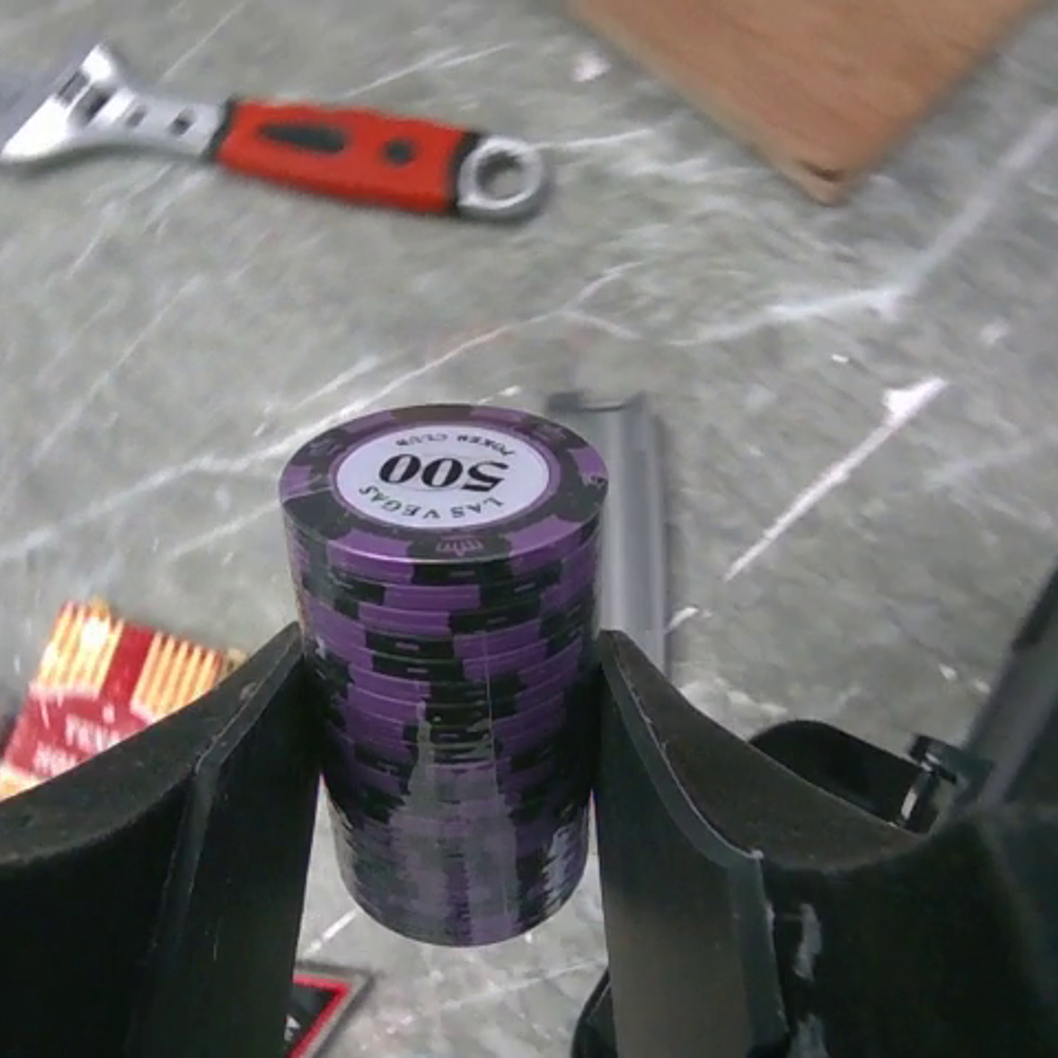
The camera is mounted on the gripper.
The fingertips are 7.0 in off the table.
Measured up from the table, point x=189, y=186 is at 0.0 in.
